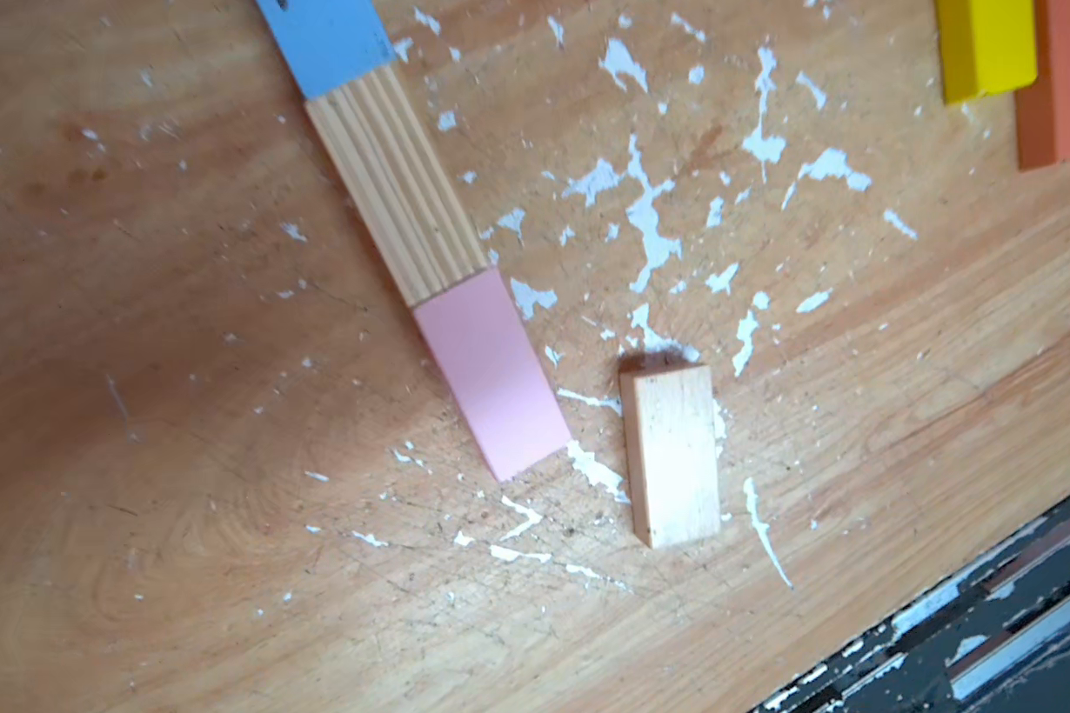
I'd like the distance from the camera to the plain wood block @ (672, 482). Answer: The plain wood block @ (672, 482) sits about 20.8 cm away.
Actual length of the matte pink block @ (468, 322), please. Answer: 5.9 cm.
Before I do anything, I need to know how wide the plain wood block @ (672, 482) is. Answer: Just about 3.1 cm.
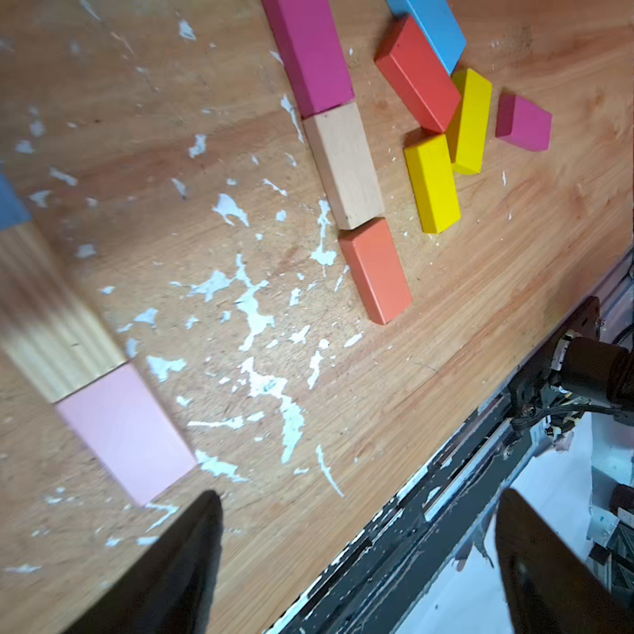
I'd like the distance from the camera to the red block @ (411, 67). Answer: The red block @ (411, 67) sits about 21.5 cm away.
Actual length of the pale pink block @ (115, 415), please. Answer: 5.8 cm.
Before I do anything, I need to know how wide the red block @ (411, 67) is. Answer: Just about 3.5 cm.
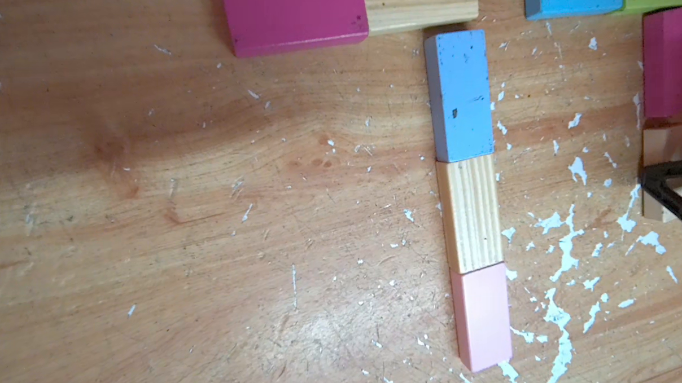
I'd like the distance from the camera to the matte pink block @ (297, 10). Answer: The matte pink block @ (297, 10) sits about 16.5 cm away.
